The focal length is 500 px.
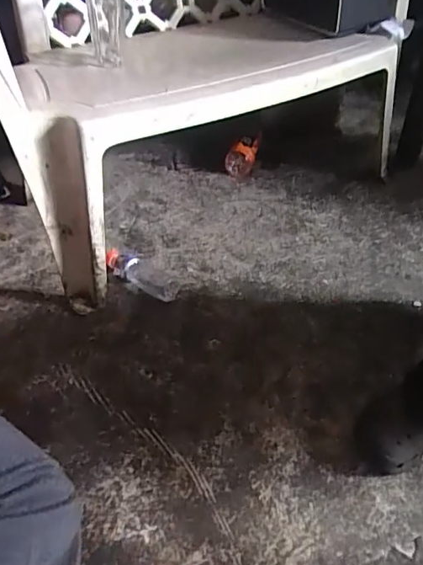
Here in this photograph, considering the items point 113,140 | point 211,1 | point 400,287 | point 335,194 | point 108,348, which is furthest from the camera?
point 335,194

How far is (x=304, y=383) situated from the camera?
0.97 meters

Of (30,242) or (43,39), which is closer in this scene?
(43,39)

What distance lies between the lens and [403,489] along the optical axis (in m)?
0.81

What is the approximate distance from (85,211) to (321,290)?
55.2 centimetres

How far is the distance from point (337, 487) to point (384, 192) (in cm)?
92.3

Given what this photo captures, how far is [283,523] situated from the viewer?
77.8cm

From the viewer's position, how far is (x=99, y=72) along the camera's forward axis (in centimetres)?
103.7

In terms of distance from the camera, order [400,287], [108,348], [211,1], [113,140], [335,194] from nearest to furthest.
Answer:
[113,140] → [108,348] → [400,287] → [211,1] → [335,194]

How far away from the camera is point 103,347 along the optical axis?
1.02m

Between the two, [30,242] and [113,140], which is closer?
[113,140]

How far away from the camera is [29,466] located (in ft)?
0.94

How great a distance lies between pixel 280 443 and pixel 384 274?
0.52 meters

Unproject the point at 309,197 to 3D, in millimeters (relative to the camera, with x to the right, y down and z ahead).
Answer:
(285, -245, 1406)

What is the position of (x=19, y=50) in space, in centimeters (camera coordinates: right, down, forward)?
(-38.8, -47.1, 101.8)

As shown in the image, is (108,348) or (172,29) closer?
(108,348)

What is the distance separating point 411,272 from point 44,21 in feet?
3.24

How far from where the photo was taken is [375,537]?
76.0 cm

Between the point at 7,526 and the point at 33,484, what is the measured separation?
2.4cm

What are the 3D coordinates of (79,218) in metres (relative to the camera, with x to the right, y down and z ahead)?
(-0.251, -0.123, 0.966)

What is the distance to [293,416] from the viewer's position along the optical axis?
92.0cm

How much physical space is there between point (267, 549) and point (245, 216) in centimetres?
83.1

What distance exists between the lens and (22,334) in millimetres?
1079
